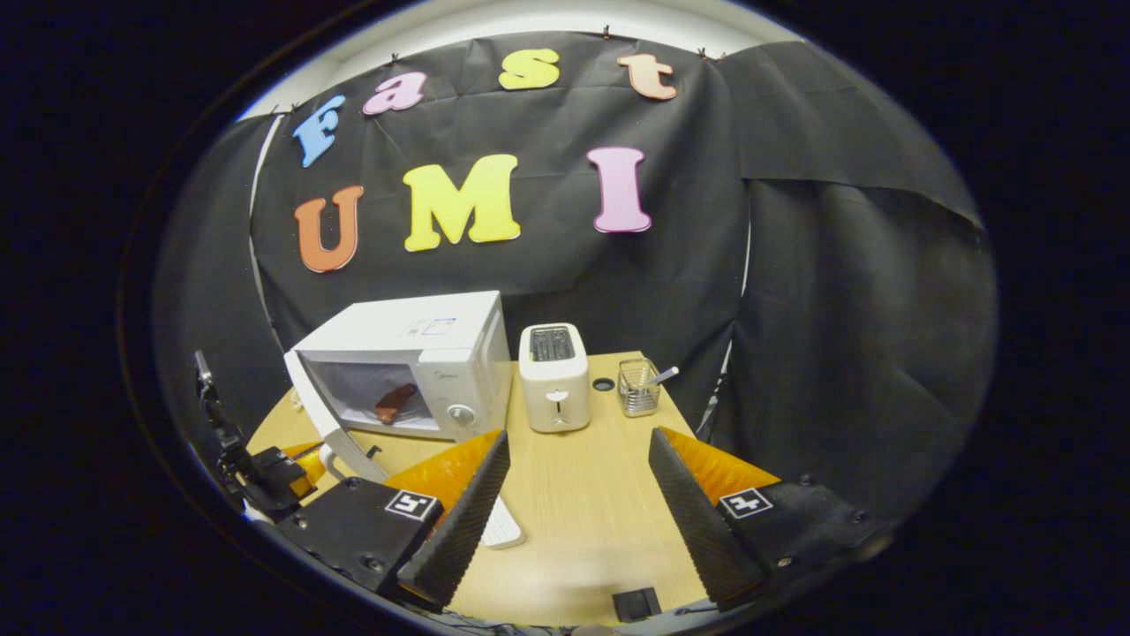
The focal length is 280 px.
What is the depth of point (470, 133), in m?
0.650
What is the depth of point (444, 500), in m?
0.072
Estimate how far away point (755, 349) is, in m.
0.834
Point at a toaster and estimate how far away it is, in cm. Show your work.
Location: (553, 374)
Endpoints: (521, 380), (588, 375)
Apparent size = √((588 − 521)² + (380 − 375)²) = 67 px
True size ≈ 11.9 cm
Depth = focal length × true size / apparent size = 280 × 11.9 / 67 = 49.7 cm
